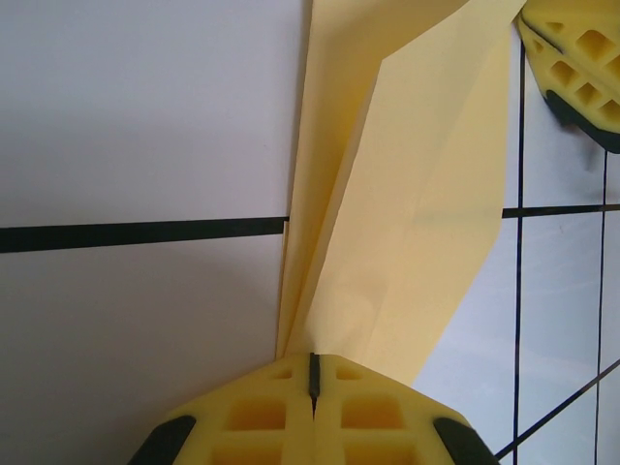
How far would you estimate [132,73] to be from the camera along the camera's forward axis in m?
0.069

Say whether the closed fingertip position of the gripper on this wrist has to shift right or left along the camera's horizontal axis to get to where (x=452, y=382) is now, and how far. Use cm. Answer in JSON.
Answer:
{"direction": "right", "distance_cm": 5.0}

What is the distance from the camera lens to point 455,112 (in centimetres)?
12.1

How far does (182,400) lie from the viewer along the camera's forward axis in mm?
78

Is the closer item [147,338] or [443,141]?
[147,338]

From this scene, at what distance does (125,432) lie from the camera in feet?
0.235

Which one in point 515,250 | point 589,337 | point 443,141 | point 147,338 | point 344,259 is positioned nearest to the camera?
point 147,338

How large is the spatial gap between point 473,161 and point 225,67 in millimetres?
92

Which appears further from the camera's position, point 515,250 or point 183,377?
point 515,250

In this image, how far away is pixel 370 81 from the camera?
0.319ft

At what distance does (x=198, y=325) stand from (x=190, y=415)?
1.9cm

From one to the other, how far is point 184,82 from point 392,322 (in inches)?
3.20

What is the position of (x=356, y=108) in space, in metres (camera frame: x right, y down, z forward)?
(0.012, -0.032, 0.096)

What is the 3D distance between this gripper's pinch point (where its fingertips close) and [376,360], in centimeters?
2.3

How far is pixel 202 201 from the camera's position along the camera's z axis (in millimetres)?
78

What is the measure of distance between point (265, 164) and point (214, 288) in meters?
0.030

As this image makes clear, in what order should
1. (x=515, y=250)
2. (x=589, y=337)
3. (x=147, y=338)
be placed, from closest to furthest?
1. (x=147, y=338)
2. (x=515, y=250)
3. (x=589, y=337)

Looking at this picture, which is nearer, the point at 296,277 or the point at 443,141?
the point at 296,277

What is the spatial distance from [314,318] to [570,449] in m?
0.202

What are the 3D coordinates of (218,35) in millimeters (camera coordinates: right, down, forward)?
(-19, -41, 78)

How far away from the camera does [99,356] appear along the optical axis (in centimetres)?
6.8

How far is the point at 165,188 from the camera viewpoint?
74mm

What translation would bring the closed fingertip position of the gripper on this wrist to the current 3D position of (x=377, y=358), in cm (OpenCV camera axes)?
(1.8, 0.1, 1.4)

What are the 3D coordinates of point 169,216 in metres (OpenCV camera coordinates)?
(-0.027, -0.004, 0.074)

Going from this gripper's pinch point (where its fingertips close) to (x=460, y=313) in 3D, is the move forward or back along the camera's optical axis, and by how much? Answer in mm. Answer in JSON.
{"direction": "forward", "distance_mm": 41}

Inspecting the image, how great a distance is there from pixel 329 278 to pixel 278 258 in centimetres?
1.3

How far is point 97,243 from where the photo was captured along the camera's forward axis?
0.067 metres
